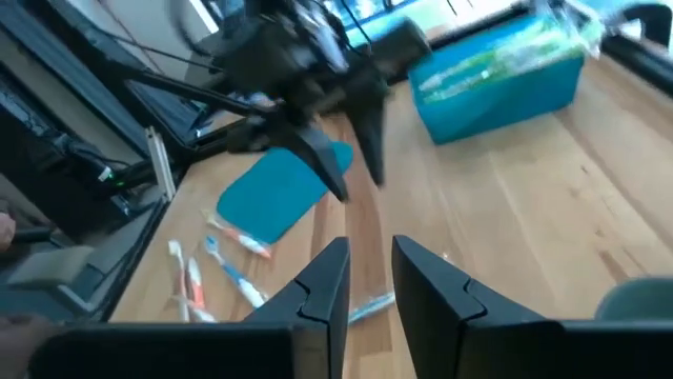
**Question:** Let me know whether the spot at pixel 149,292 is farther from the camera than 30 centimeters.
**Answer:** Yep

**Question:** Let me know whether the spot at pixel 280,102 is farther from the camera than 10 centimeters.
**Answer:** Yep

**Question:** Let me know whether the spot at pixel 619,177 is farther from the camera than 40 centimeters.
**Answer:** Nope

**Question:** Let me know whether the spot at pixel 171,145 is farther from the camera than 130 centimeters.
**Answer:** Nope

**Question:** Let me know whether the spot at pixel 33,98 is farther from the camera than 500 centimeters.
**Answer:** Nope

